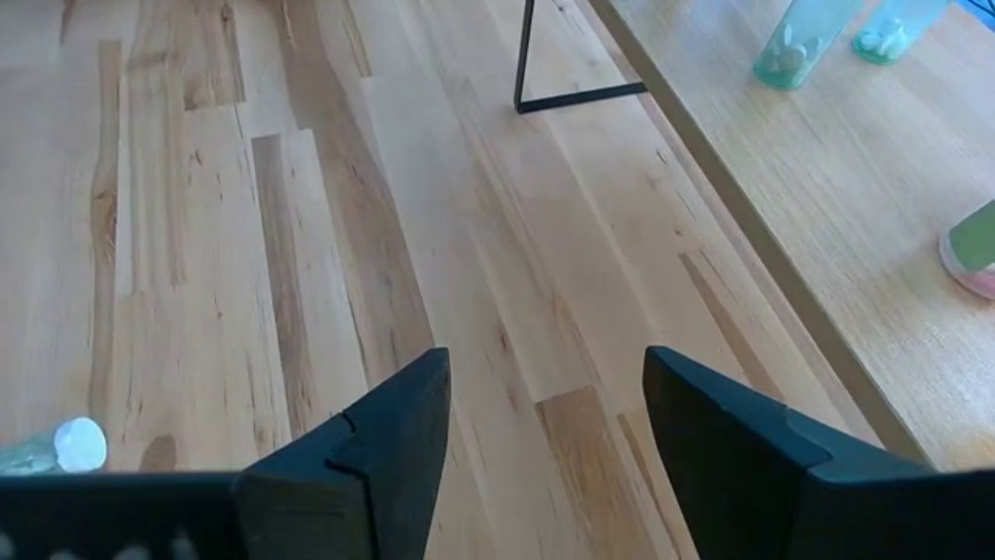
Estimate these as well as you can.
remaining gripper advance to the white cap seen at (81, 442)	10.3 centimeters
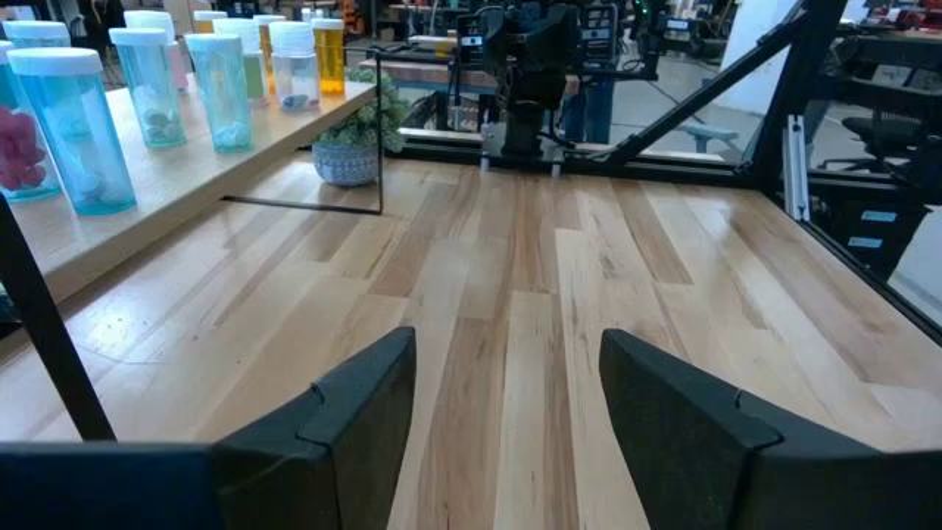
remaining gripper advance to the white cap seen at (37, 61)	9.0 centimeters
